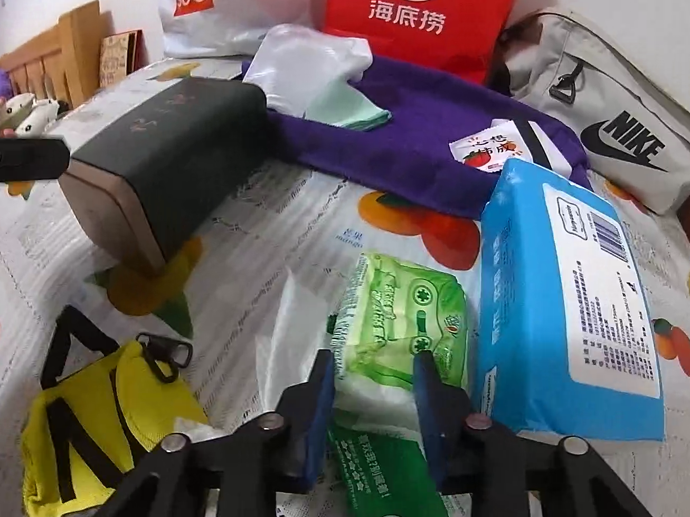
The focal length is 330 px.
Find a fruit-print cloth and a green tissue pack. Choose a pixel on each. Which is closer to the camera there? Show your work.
Fruit-print cloth: pixel (283, 214), depth: about 19.3 cm
Green tissue pack: pixel (399, 319), depth: about 12.9 cm
Depths: 12.9 < 19.3
Closer to the camera: green tissue pack
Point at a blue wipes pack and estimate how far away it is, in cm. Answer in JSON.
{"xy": [568, 309], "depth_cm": 11.1}
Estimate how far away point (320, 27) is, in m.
0.354
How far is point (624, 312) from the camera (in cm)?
11.8
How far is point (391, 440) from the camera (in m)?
0.121
